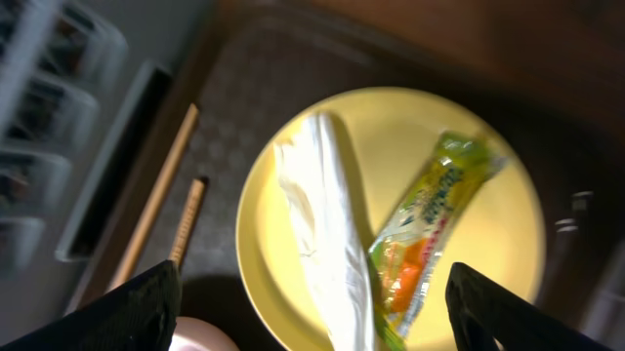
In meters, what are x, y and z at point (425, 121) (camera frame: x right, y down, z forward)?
(0.075, -0.034, 0.205)

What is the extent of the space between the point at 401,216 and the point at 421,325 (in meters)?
0.073

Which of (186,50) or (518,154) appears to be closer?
(518,154)

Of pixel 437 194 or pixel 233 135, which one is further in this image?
pixel 233 135

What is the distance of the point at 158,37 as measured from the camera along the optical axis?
0.205m

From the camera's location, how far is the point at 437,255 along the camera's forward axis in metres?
0.196

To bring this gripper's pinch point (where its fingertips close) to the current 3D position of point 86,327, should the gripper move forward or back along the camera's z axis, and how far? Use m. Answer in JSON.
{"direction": "back", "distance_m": 0.028}

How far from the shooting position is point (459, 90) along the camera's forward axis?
214 mm

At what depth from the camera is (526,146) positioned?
0.209 m

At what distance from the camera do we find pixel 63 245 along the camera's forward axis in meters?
0.209

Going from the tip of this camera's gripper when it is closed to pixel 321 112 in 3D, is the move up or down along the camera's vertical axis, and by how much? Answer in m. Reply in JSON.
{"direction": "up", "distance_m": 0.074}

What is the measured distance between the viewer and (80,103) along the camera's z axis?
178 mm

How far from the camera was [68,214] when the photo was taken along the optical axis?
0.202m

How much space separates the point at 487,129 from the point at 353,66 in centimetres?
9.7

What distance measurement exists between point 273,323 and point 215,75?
0.179 meters

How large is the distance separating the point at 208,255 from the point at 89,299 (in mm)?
98

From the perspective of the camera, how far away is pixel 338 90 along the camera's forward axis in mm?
224

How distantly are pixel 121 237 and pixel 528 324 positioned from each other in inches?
9.84

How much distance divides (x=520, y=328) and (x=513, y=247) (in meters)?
0.146

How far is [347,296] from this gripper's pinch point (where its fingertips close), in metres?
0.102

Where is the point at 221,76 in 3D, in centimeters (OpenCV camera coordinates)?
(-6.5, -7.2, 23.4)

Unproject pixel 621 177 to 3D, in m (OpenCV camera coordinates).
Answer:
(0.199, 0.003, 0.201)

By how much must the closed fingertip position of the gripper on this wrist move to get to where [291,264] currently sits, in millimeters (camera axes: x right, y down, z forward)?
(-12, 28, 124)

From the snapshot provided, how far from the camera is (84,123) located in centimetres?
18.5
